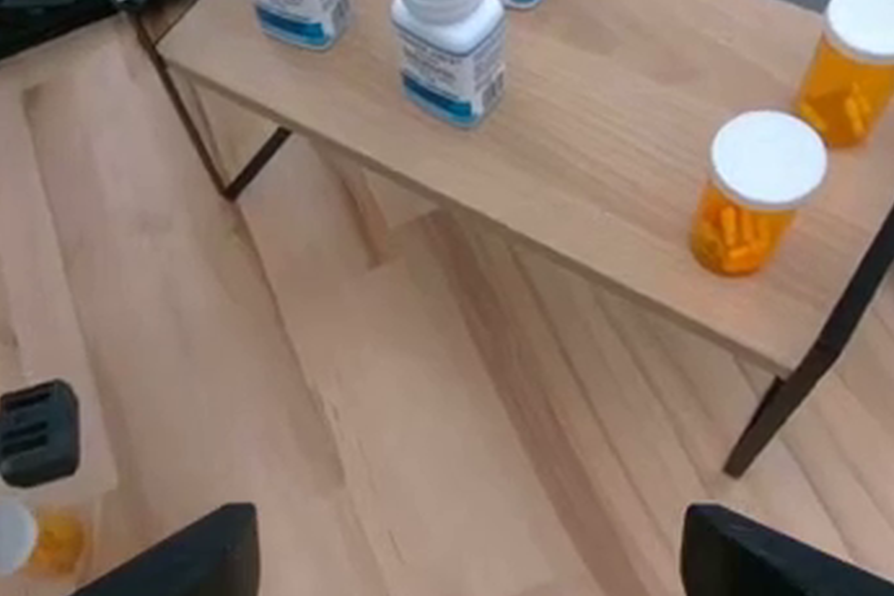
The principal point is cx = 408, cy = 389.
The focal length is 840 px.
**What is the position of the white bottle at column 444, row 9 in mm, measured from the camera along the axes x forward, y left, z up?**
[377, -20, 172]

